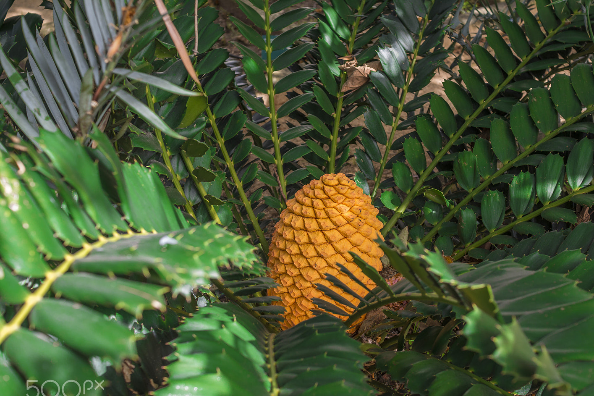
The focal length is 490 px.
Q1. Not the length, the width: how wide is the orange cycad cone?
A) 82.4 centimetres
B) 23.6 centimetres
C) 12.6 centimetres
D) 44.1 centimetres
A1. B)

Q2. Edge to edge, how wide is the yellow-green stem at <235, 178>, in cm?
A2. 1.4 centimetres

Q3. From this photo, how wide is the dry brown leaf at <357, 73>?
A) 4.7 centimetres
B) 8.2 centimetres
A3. B)

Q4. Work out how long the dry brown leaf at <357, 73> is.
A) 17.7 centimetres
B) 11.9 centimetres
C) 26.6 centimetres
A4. B)

